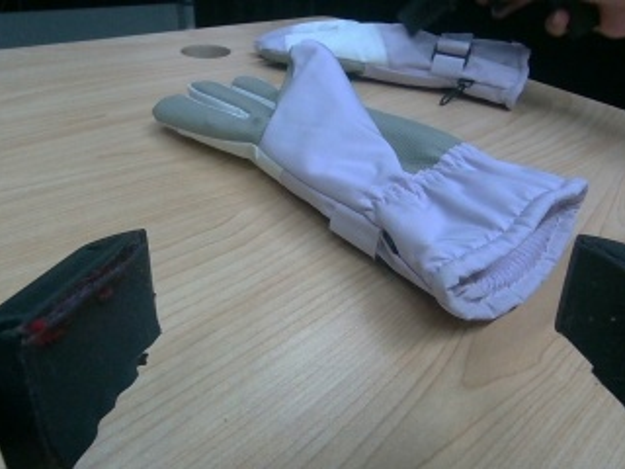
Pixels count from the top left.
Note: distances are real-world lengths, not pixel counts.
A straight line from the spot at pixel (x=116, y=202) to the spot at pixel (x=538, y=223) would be 0.197 m long.
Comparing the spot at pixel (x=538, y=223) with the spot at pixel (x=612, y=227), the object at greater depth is the spot at pixel (x=612, y=227).
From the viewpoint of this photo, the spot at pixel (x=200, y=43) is 0.459 m away.
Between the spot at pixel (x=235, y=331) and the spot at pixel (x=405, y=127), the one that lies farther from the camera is the spot at pixel (x=405, y=127).
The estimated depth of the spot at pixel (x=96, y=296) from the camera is 0.067 m.
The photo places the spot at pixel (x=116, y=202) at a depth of 0.217 m.
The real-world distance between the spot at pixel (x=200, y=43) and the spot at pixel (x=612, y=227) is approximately 0.419 m.
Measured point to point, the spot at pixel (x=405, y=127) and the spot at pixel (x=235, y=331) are 0.152 m apart.
